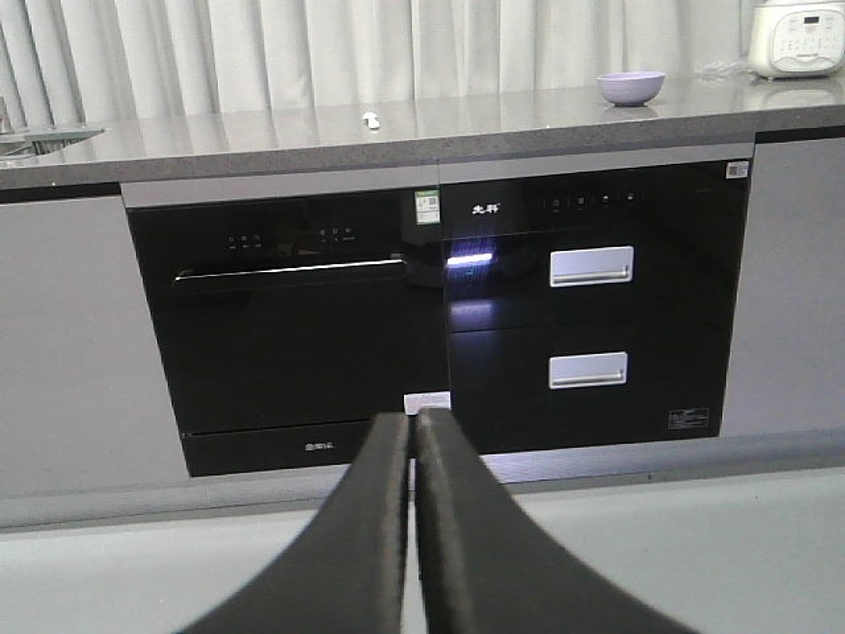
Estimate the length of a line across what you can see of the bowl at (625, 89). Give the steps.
Real span ≈ 11.5 cm
Edge pixels: (600, 89), (660, 89)
Span in pixels = 660 − 600 = 60 px
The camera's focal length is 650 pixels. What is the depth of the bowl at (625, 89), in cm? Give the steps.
Depth = focal length × real span / span in pixels = 650 × 11.5 / 60 = 124.6 cm
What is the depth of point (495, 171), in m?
1.212
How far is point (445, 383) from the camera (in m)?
1.384
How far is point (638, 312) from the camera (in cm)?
133.5
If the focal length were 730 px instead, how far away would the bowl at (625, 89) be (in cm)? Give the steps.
Depth = focal length × real span / span in pixels = 730 × 11.5 / 60 = 139.9 cm
